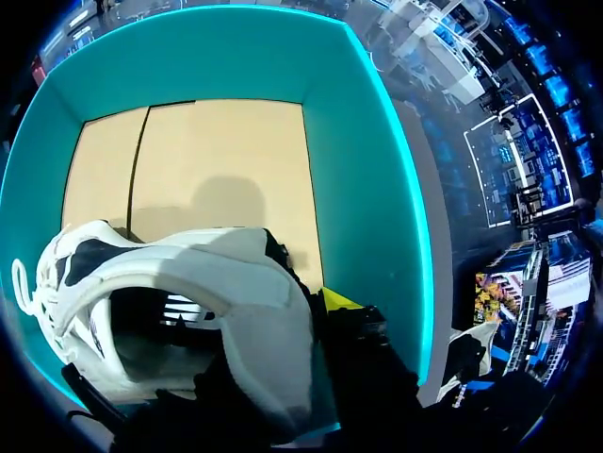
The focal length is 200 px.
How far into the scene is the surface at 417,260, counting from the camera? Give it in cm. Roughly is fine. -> approx. 9 centimeters
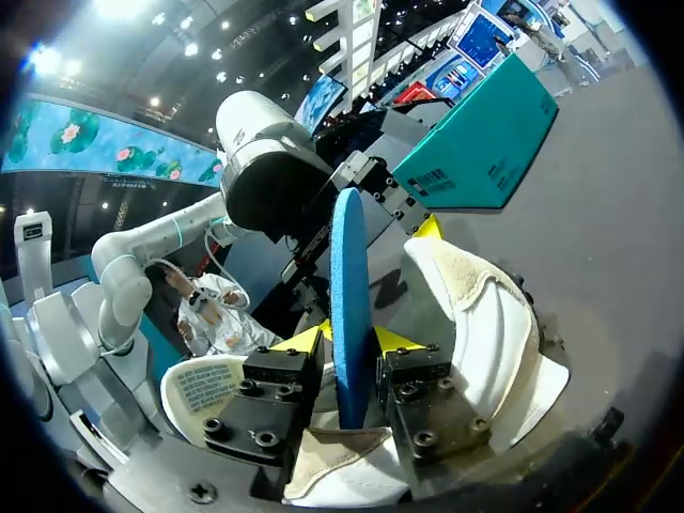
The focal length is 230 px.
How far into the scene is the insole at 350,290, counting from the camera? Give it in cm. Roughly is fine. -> approx. 9 centimeters
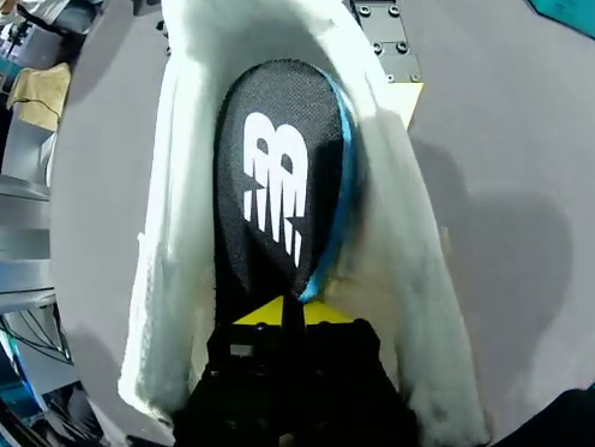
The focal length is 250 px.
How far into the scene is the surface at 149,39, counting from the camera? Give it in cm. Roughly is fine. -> approx. 18 centimeters
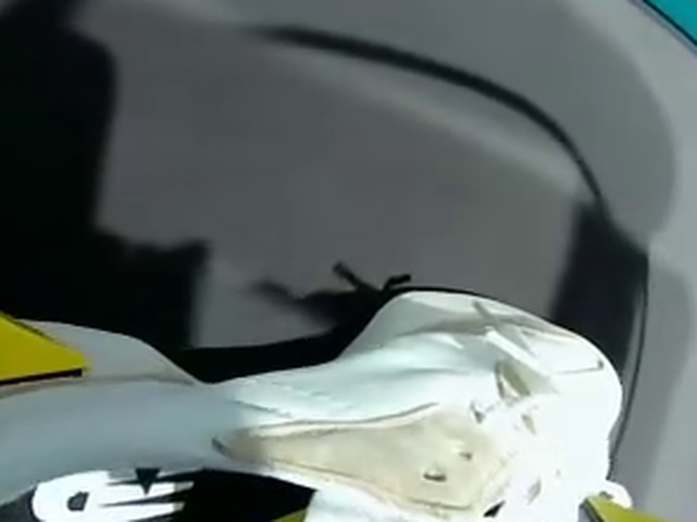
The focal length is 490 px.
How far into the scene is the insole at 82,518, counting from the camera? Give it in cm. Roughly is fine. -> approx. 11 centimeters
